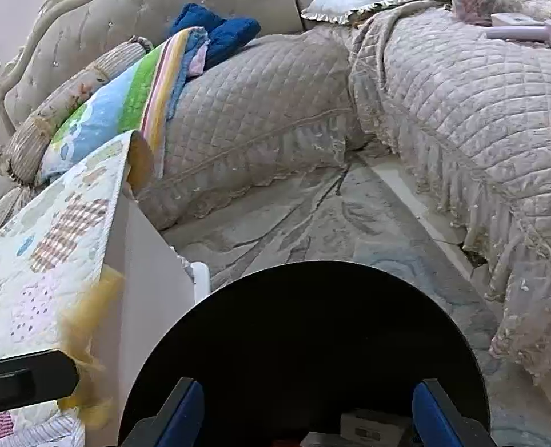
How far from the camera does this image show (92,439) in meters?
0.169

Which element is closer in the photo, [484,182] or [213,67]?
[484,182]

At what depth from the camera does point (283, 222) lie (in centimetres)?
102.0

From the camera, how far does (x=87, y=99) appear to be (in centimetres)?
106.1

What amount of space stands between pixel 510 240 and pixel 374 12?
91.6 cm

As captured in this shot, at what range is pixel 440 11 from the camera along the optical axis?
89.1cm

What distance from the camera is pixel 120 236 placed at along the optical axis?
0.374 meters

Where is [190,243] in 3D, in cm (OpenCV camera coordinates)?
(-26.9, 5.8, 110.0)

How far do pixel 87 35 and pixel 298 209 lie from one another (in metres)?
1.235

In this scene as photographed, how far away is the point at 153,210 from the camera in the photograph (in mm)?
1129

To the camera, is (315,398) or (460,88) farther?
(460,88)

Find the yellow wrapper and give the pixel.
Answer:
(78, 333)

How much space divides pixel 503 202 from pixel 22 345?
650mm

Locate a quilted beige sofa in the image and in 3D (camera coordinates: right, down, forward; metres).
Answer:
[500,117], at (0.336, -0.183, 0.449)

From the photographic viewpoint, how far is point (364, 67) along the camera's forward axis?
0.935 metres

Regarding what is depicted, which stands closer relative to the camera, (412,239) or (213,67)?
(412,239)

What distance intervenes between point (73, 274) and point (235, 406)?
19.2cm

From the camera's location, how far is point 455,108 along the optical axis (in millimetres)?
558

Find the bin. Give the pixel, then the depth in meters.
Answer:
(300,322), 0.235 meters

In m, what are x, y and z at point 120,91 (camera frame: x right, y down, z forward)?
(-0.488, -0.439, 0.991)
